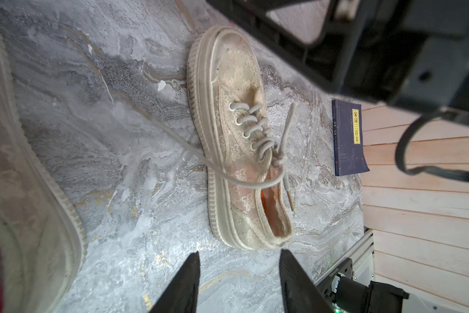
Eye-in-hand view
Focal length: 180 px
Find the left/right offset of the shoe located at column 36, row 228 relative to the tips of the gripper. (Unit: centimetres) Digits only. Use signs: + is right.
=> -14.0
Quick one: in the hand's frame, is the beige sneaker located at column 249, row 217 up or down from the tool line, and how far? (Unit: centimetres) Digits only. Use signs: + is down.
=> +4.7
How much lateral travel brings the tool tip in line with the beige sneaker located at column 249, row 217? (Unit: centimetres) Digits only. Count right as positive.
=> +0.9
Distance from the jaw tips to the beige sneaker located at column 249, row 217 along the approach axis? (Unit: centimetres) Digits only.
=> 7.6
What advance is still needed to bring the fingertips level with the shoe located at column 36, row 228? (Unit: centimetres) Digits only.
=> 2.6
